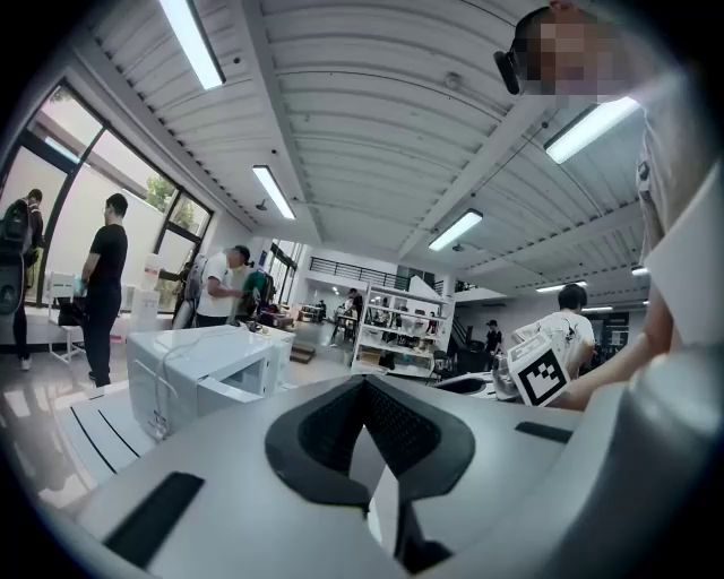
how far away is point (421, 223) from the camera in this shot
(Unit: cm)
approx. 268 cm
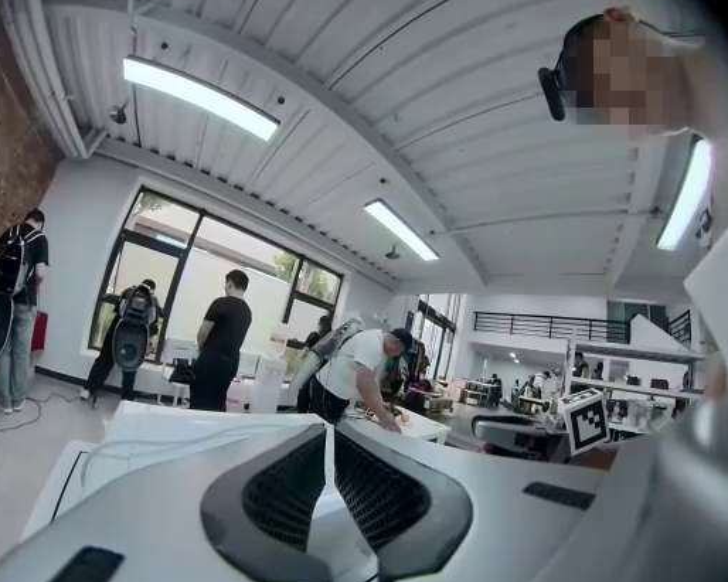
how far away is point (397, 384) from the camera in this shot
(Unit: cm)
approx. 433 cm
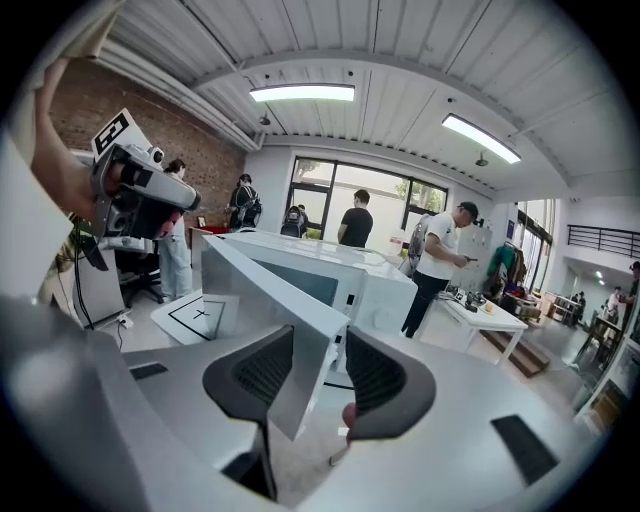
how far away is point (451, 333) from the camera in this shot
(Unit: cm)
approx. 146 cm
